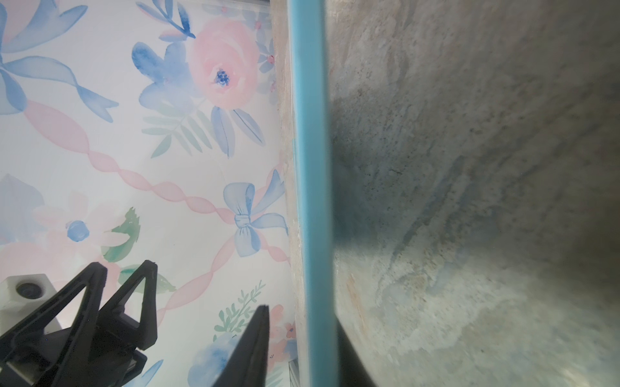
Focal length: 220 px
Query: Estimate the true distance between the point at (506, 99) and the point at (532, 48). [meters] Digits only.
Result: 0.015
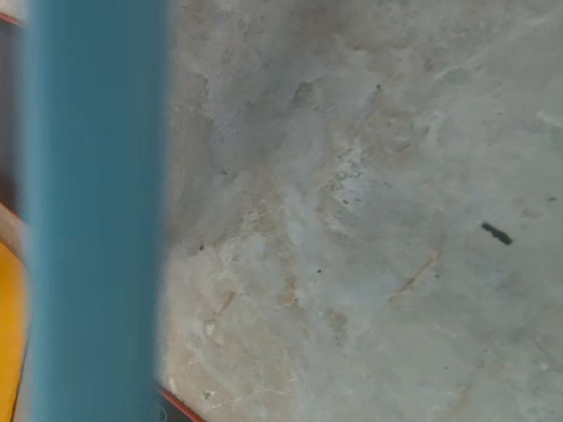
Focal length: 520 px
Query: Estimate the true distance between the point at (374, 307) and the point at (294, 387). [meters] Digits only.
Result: 0.071
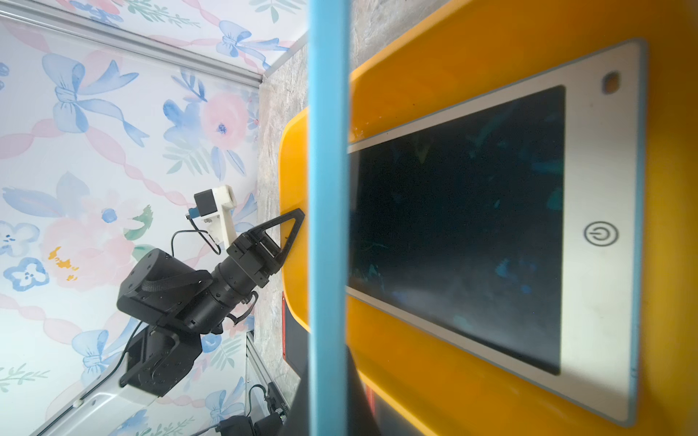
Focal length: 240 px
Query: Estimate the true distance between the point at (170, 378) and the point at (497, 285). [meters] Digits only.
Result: 0.381
